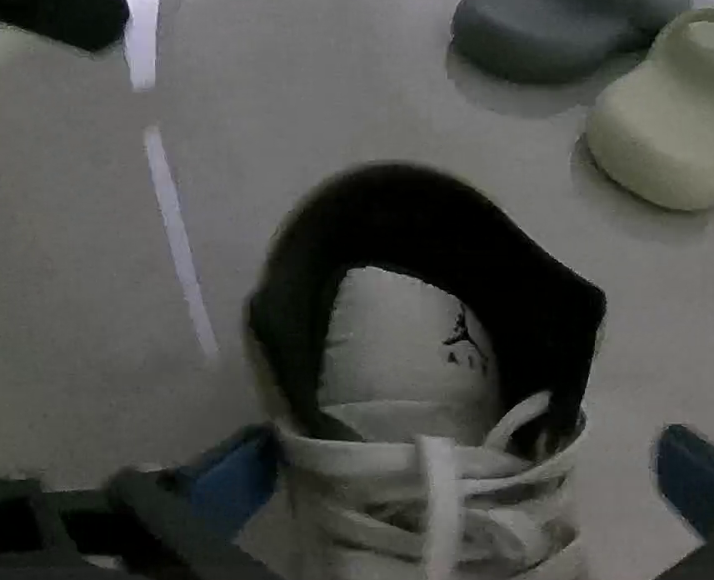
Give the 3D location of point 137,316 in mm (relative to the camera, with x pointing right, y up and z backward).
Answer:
(-96, -11, -260)

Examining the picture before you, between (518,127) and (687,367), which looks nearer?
(687,367)

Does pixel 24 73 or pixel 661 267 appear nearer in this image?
pixel 661 267

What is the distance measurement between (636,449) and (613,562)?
2.01 inches

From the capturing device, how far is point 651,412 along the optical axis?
0.795 feet

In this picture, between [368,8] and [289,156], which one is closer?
[289,156]

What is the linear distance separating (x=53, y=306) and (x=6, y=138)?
5.39 inches

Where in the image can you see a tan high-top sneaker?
[436, 347]

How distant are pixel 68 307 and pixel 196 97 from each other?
0.15 metres

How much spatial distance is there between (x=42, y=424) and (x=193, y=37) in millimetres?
275

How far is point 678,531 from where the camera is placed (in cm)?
21.0

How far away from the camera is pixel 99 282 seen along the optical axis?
0.883 ft

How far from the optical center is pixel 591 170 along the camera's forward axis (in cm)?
33.1

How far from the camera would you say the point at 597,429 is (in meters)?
0.24

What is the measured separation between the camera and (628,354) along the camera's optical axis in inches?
10.22

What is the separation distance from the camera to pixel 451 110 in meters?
0.35

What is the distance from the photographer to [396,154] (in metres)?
0.33

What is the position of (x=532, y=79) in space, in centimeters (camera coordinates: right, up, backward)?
(10.8, 13.4, -36.8)
